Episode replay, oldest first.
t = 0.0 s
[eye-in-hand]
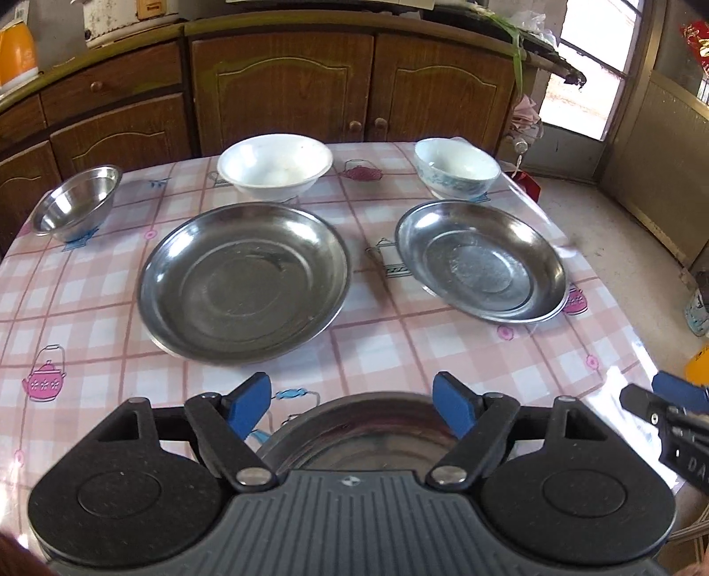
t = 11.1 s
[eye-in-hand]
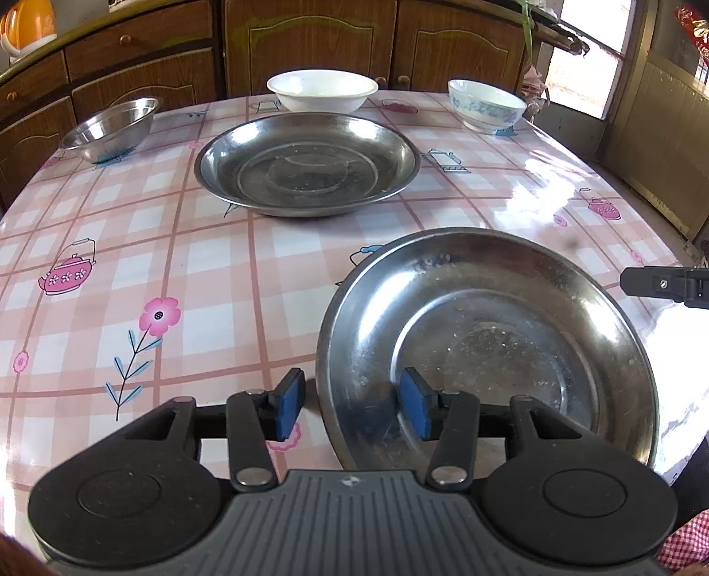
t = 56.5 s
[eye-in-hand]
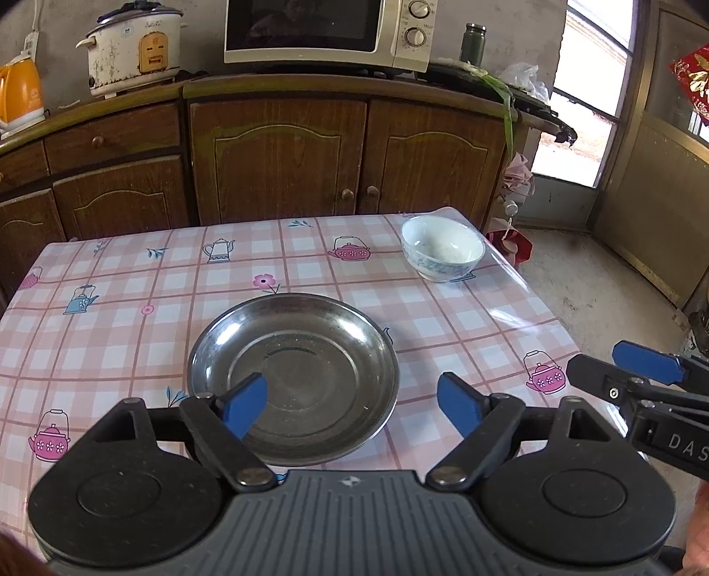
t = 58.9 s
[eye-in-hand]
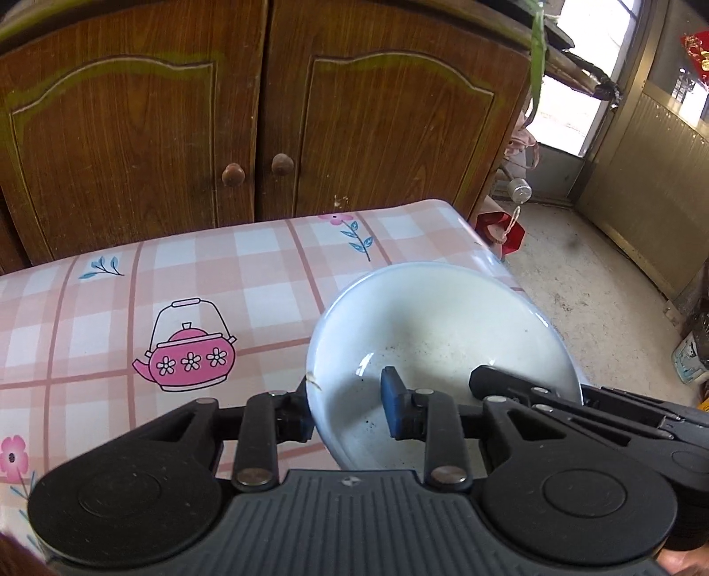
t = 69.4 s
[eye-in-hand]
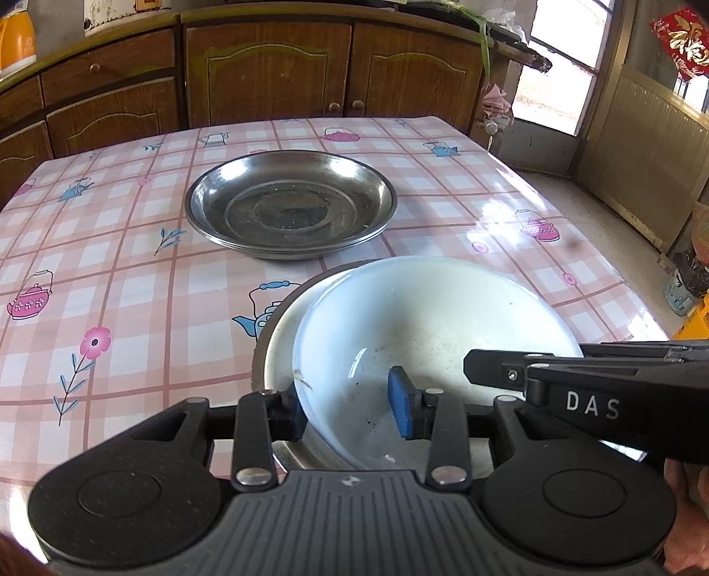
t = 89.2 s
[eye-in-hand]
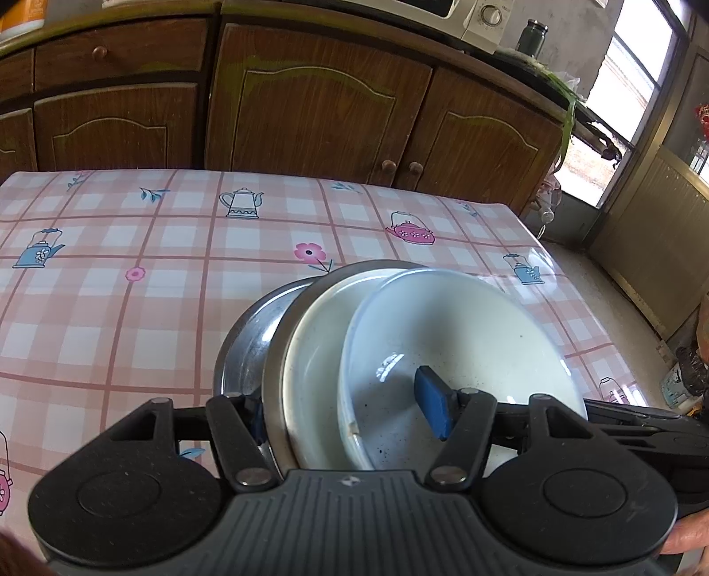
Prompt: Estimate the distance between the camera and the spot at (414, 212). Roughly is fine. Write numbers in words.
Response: Four hundred forty-five millimetres.

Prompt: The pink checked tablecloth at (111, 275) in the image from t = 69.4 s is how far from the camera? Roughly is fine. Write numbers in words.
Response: Two hundred forty-eight millimetres.

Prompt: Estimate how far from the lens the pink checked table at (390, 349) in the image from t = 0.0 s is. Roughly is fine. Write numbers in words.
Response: Two hundred eighty-nine millimetres.

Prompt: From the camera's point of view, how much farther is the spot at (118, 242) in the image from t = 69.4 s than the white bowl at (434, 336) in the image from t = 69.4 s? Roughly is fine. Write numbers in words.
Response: One hundred three millimetres.

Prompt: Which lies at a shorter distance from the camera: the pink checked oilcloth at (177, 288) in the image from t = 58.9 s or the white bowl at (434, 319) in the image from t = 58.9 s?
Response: The white bowl.

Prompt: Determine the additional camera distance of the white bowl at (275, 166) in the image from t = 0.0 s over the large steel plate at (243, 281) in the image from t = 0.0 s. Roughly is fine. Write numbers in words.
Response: One hundred twenty-six millimetres.

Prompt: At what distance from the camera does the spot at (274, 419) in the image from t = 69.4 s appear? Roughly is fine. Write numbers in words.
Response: Ninety-five millimetres.

